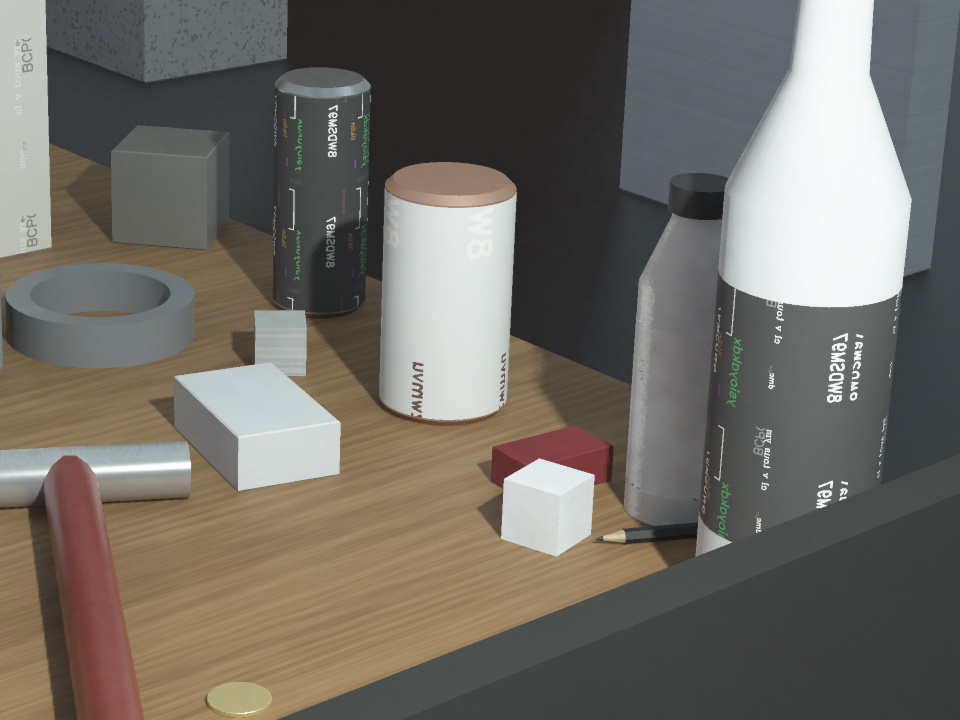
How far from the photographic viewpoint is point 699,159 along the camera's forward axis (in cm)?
367.0

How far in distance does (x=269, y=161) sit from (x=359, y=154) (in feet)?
8.422

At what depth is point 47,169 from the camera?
144.4cm

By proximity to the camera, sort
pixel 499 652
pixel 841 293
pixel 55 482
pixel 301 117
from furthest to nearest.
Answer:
1. pixel 301 117
2. pixel 55 482
3. pixel 841 293
4. pixel 499 652

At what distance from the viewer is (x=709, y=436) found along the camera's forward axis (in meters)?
1.021

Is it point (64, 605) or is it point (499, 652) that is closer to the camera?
point (499, 652)

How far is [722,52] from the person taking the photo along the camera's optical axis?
11.772 feet

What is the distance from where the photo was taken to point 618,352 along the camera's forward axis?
3.137 m

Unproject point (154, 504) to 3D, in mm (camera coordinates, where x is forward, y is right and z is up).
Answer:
(1124, -151, -67)

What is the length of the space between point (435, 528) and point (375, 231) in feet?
8.118

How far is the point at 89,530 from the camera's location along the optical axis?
40.80 inches

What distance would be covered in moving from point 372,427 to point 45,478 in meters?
0.188

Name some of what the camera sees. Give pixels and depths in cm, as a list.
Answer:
- box (256, 426): 114.3 cm

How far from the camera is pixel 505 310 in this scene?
48.06 inches

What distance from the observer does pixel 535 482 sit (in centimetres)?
109.1

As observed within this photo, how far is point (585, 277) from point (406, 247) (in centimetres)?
222.4

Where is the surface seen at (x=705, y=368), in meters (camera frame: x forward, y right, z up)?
(1.093, 0.102, -0.004)

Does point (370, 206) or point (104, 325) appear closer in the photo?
point (104, 325)
